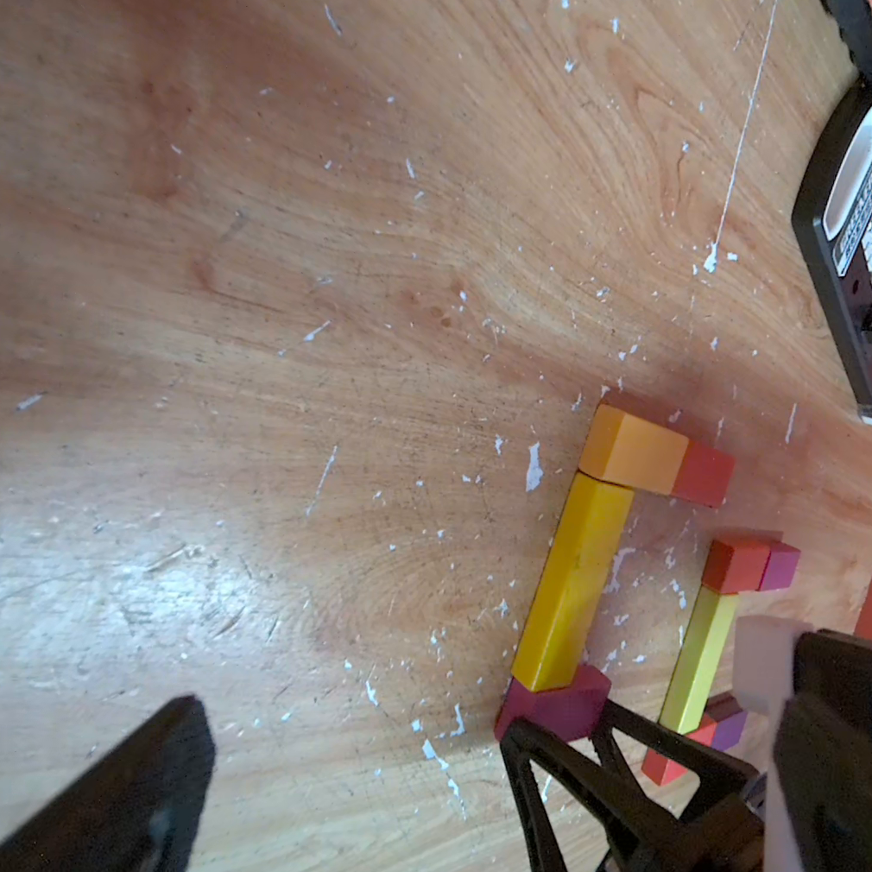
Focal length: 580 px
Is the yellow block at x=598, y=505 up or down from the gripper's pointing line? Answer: down
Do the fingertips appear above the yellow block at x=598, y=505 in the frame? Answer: no
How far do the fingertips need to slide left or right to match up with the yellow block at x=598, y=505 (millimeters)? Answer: 48 millimeters right
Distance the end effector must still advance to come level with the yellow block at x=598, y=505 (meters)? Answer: 0.145 meters
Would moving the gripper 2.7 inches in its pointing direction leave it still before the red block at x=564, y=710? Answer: yes
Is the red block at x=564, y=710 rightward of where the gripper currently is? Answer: yes
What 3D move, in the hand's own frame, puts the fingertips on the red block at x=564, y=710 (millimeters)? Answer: 35 millimeters right, 156 millimeters down and 117 millimeters forward
